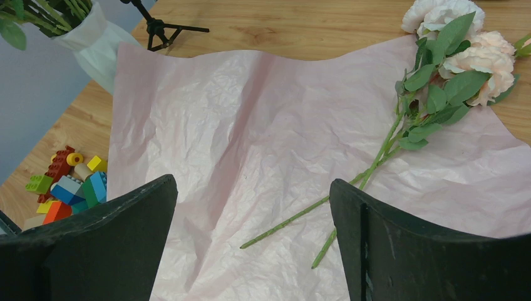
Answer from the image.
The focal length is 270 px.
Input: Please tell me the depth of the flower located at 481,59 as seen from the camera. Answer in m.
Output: 0.310 meters
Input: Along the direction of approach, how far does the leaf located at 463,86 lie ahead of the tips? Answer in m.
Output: 0.183 meters
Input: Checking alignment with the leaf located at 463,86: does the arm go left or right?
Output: right
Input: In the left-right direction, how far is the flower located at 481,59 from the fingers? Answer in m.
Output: right: 0.261 meters
